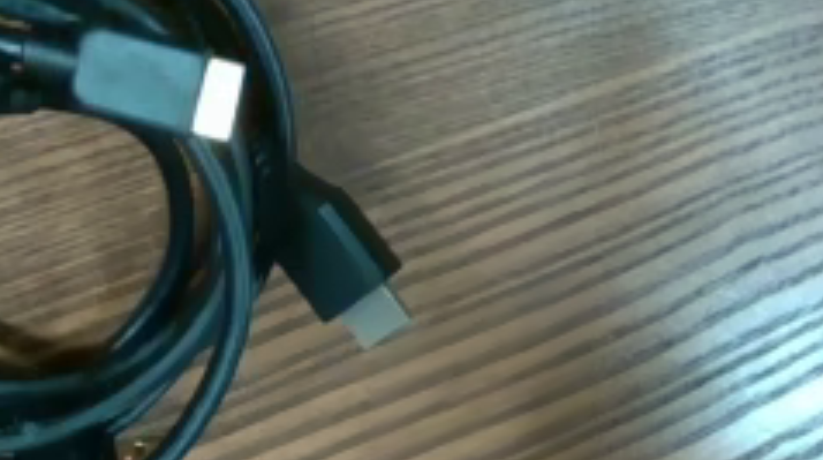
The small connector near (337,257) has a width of 2.0cm.
